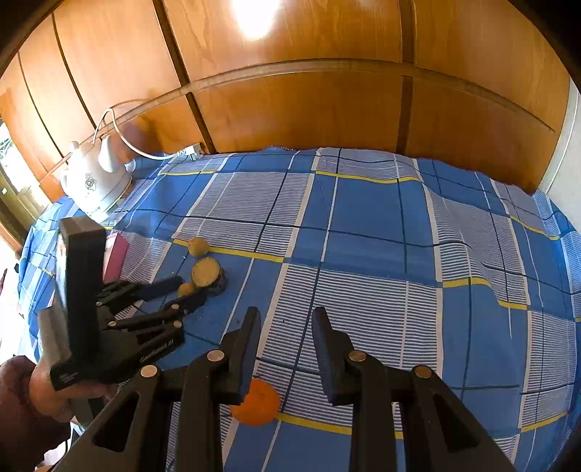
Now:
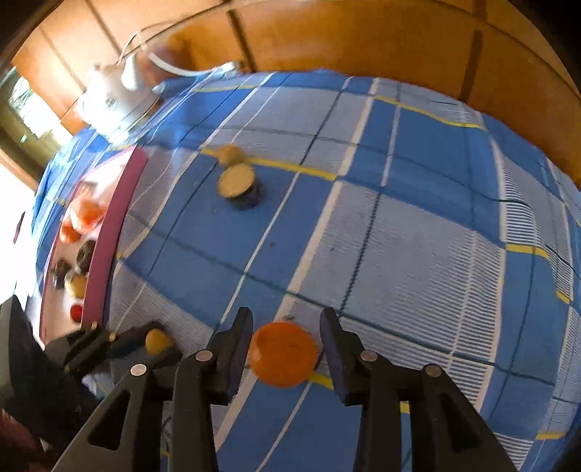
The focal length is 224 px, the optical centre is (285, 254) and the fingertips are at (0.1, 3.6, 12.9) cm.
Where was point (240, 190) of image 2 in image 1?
[209, 281]
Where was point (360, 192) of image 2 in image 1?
[303, 269]
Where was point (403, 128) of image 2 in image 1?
[341, 200]
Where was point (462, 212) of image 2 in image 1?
[396, 266]
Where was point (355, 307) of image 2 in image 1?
[306, 362]
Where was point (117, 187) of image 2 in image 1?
[107, 272]
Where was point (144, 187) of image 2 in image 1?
[128, 271]
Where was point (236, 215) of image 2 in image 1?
[209, 301]
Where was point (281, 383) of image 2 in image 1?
[255, 423]
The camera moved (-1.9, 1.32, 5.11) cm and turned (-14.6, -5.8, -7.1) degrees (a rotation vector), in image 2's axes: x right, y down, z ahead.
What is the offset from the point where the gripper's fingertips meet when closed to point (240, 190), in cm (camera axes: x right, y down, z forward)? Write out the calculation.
In image 1: (209, 281)
Lens distortion: too large to triangulate
Depth by eye ≈ 17.2 cm
Right of the camera ≈ -3.7 cm
Down from the camera ≈ -5.1 cm
From the fingertips = (right, down, depth) - fingertips = (-3.7, -5.1, 17.2) - (0.1, 3.6, 12.9) = (-3.8, -8.7, 4.3) cm
Between the fingers? no
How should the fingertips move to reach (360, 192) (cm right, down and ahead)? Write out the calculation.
In image 1: (303, 269)
Lens distortion: too large to triangulate
Depth by eye ≈ 17.6 cm
Right of the camera ≈ 6.2 cm
Down from the camera ≈ -5.2 cm
From the fingertips = (right, down, depth) - fingertips = (6.2, -5.2, 17.6) - (0.1, 3.6, 12.9) = (6.1, -8.8, 4.7) cm
Between the fingers? no
